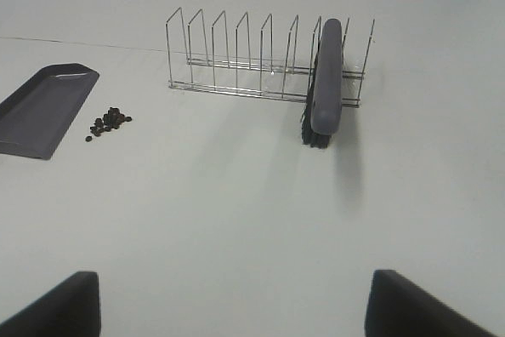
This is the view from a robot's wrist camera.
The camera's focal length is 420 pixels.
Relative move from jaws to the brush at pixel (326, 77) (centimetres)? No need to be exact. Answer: right 11 centimeters, up 2 centimeters and forward 37 centimeters
